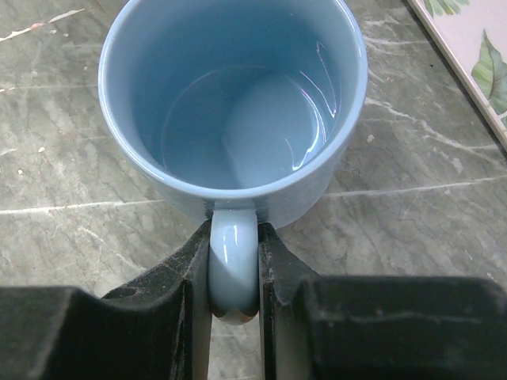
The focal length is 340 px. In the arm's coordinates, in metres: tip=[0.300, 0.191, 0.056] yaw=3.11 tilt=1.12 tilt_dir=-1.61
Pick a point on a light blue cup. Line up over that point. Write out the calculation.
Light blue cup: at (233, 75)
Going straight down, the gripper lands at: (239, 231)
Offset right in the picture: about -0.004 m
Offset up in the picture: about 0.081 m
Picture right, in the arm's axes = (cos(yaw), sin(yaw)) = (cos(3.11), sin(3.11)) = (-1.000, 0.032)
Picture up, in the arm's axes = (-sin(yaw), cos(yaw)) = (-0.032, -1.000)
Move = offset right * picture right + offset up * picture up = -0.004 * (-1.000, 0.032) + 0.081 * (-0.032, -1.000) = (0.001, -0.081) m
Goal = tip + move = (0.300, 0.191) + (0.001, -0.081) = (0.301, 0.110) m
Distance to move = sqrt(0.001^2 + (-0.081)^2) = 0.081 m
Lined up before moving (within 0.02 m)? 0.081 >= 0.02, so no
